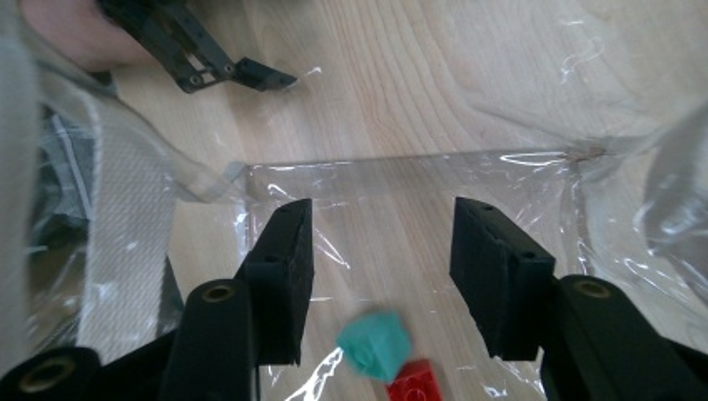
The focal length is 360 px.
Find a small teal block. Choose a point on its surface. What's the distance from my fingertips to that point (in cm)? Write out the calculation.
Where the fingertips would meet: at (382, 221), depth: about 11.2 cm
Small teal block: at (373, 340), depth: about 23.3 cm
Forward = object depth - fingertip depth = 23.3 - 11.2 = 12.1 cm
Right of the fingertips: about 0.4 cm
Down from the fingertips: about 8.3 cm
Straight-line distance = sqrt(forward^2 + right^2 + down^2) = sqrt(12.1^2 + 0.4^2 + 8.3^2) = 14.7 cm
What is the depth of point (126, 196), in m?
0.12
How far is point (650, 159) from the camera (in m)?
0.24
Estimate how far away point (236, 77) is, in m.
0.23
